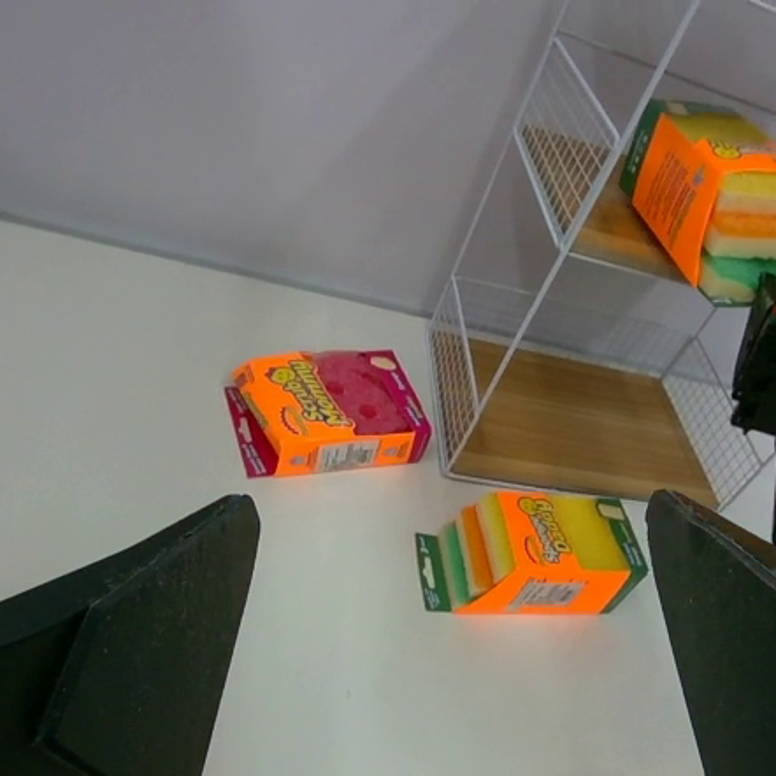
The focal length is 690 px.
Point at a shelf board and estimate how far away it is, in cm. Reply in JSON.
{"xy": [571, 425], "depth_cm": 69.9}
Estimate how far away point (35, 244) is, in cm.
63.5
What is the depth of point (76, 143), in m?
0.619
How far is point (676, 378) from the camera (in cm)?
85.3
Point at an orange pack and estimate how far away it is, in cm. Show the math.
Position in the image: (334, 411)
Edges: (232, 420), (418, 401)
Size in pixels = √((418 − 232)² + (420 − 401)²) = 187 px
Real size ≈ 15.6 cm
Depth = focal length × real size / size in pixels = 690 × 15.6 / 187 = 57.6 cm
